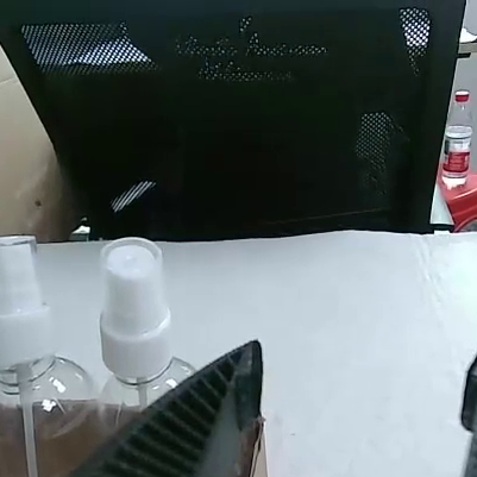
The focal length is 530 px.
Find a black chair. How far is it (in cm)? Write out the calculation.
Location: (234, 107)
Endpoints: (41, 120), (445, 120)
Apparent span = 445 - 41 = 404 px
True span: about 41.2 cm
Distance = focal length * true span / apparent span = 530 * 41.2 / 404 = 54.0 cm
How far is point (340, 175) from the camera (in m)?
0.590
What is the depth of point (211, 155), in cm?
57.9
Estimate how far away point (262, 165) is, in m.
0.586
